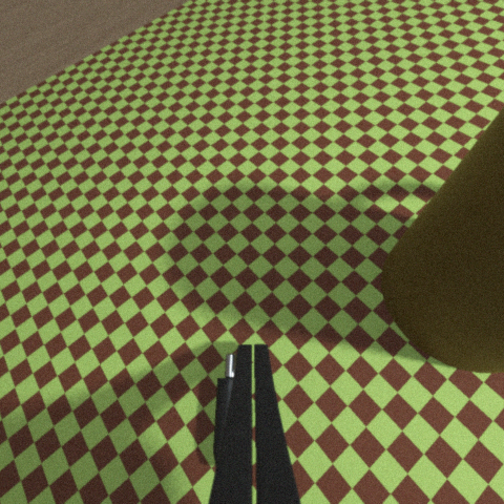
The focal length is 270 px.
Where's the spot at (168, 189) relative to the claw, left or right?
Left.

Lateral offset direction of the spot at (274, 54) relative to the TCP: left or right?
Right.

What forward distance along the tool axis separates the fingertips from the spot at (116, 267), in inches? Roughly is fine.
2 inches.

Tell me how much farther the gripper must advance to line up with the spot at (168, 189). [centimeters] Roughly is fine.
8 centimeters.

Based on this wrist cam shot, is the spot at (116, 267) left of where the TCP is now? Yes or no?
Yes.

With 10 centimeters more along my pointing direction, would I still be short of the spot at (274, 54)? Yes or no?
Yes.

